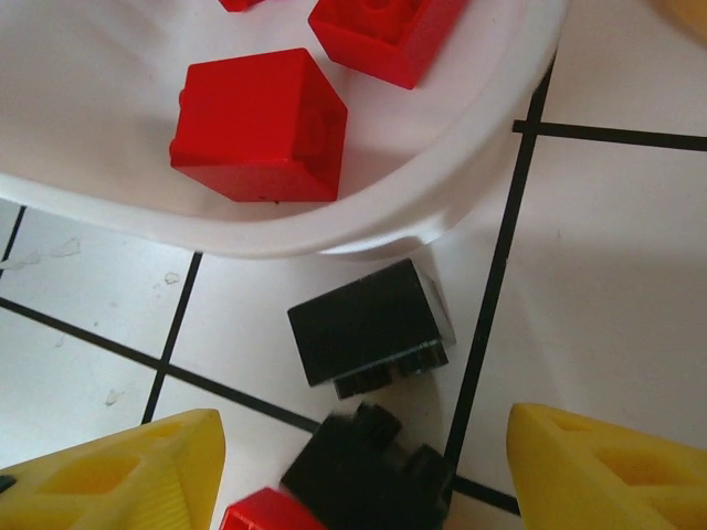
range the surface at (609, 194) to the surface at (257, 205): 10.5 cm
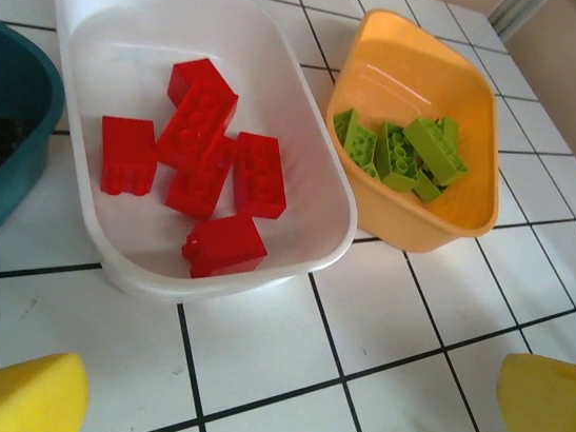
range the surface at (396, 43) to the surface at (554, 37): 41.3 cm
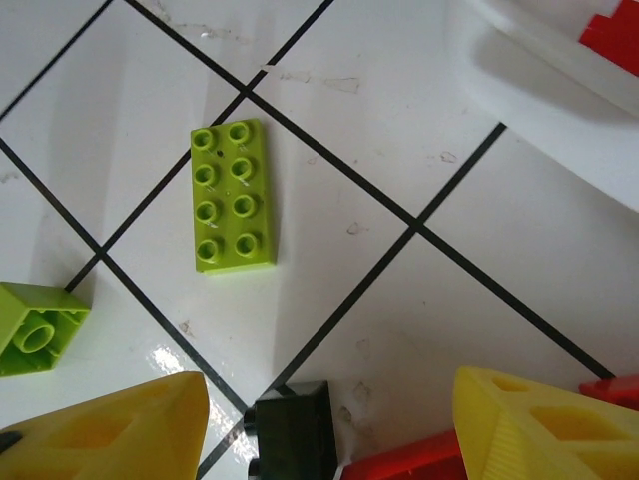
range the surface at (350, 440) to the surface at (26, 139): 21.2 cm
